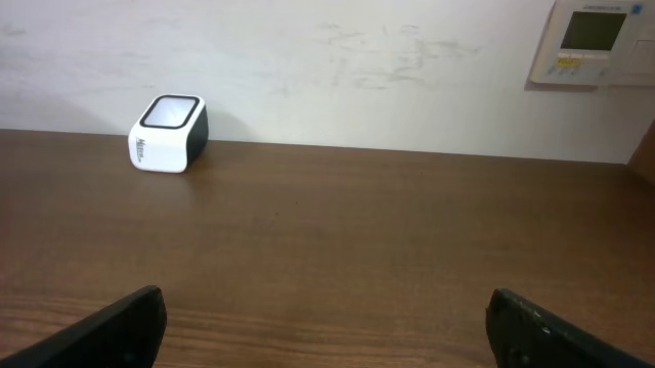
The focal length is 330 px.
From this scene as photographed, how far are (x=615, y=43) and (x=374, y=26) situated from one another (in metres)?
0.391

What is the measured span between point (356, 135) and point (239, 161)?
22.1 centimetres

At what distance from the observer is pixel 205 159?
22.06 inches

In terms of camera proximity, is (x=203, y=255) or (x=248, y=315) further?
(x=203, y=255)

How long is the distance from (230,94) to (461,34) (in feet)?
1.323

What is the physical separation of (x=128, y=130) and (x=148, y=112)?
0.148m

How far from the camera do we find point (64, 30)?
54.8 cm

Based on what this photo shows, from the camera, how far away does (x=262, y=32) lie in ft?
1.779

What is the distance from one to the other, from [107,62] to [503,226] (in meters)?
0.681

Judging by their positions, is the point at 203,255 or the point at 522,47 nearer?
the point at 203,255

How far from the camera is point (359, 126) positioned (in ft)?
2.032

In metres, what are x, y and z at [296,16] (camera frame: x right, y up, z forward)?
(-0.045, 0.266, 0.530)

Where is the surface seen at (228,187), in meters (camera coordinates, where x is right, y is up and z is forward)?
(-0.139, -0.007, 0.483)

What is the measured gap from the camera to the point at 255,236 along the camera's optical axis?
389mm

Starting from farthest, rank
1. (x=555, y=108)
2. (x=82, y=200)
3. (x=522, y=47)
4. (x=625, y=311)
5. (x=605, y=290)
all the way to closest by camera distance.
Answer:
(x=555, y=108), (x=522, y=47), (x=82, y=200), (x=605, y=290), (x=625, y=311)

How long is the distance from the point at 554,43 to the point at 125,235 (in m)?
0.686

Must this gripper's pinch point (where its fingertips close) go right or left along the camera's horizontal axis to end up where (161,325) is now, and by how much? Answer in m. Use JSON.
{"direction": "left", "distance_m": 0.046}

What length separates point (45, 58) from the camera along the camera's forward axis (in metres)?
0.572

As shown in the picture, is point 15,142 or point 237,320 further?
point 15,142

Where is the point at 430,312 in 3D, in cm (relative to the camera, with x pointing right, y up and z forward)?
(9.8, -12.0, 30.6)

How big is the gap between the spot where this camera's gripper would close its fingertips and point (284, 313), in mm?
221

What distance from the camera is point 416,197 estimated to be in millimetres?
487

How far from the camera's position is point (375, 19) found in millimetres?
530

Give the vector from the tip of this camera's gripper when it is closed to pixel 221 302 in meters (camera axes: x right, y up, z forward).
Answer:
(-0.095, -0.075, 0.210)

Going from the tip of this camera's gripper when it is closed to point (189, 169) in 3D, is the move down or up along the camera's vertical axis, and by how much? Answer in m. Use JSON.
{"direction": "up", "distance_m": 0.057}

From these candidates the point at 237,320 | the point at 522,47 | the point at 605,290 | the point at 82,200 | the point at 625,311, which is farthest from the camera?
the point at 522,47

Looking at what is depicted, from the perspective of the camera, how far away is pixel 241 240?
383 millimetres
